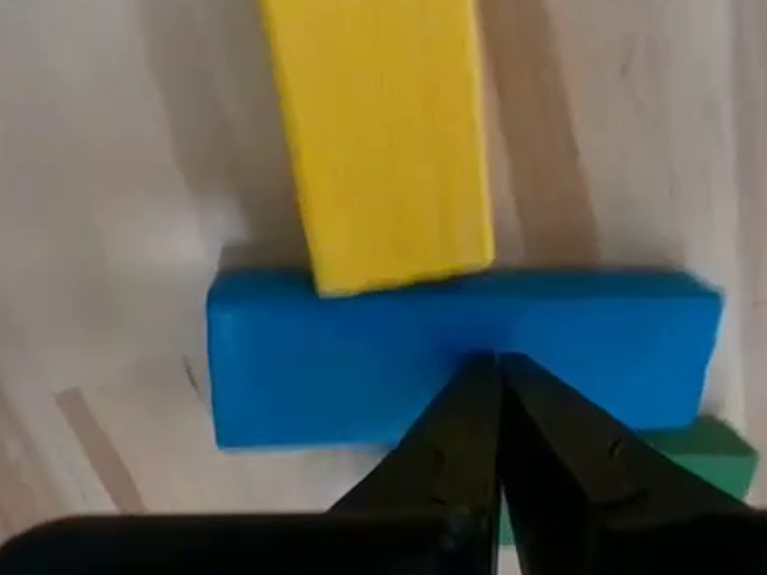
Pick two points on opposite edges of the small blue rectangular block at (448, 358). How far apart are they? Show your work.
True size ≈ 9.4 cm
Endpoints: (208, 358), (710, 358)
Size in the image = 710 − 208 = 502 px
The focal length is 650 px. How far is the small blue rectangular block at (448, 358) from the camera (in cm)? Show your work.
Distance = focal length × true size / size in the image = 650 × 9.4 / 502 = 12.2 cm
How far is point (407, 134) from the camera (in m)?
0.100
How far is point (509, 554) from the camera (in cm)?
15.4
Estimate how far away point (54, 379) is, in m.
0.117
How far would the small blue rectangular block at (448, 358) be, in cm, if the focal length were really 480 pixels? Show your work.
Distance = focal length × true size / size in the image = 480 × 9.4 / 502 = 9.0 cm
